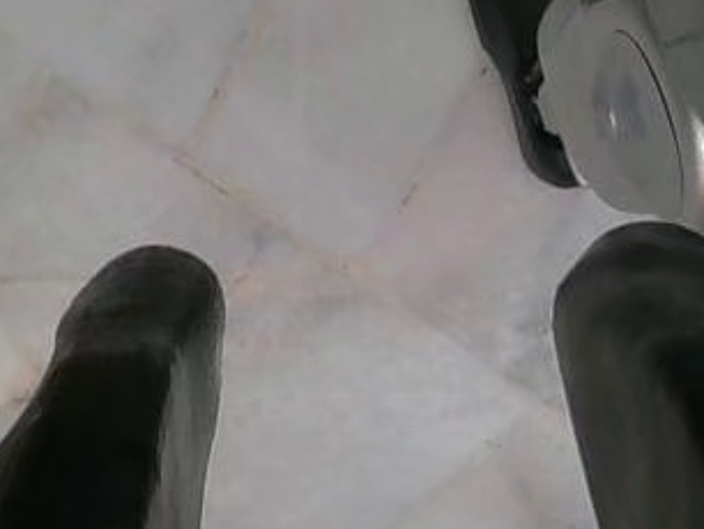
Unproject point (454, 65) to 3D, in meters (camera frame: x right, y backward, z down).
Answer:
(0.063, -0.575, -0.123)

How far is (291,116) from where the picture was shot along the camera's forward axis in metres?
0.59

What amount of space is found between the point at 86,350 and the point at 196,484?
1.9 centimetres

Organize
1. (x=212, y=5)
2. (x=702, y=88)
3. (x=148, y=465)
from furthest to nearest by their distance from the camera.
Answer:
(x=212, y=5) → (x=702, y=88) → (x=148, y=465)

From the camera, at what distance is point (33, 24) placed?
0.58 m

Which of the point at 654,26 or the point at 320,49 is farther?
the point at 320,49

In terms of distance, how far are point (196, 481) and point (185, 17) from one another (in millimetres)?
520

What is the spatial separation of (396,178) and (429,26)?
9.7cm

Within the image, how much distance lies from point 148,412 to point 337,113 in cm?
52.7

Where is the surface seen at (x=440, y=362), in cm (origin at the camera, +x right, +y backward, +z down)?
(6.0, -64.0, 6.6)

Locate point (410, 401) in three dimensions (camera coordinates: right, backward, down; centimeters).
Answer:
(4.1, -64.9, 9.4)

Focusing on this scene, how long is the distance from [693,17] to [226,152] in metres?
0.41

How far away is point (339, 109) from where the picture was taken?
585 millimetres

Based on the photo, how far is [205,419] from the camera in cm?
9.2

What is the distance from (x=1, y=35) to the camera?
578mm

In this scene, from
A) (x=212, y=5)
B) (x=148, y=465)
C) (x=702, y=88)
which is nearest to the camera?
(x=148, y=465)

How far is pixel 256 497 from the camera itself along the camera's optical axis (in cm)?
68.5

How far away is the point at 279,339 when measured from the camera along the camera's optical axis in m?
0.64

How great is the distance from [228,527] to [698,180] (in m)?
0.53

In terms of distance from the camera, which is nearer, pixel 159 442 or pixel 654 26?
pixel 159 442

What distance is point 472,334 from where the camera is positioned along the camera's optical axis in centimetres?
63.2

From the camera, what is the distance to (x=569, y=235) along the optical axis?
0.61 m

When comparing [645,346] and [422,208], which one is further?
[422,208]
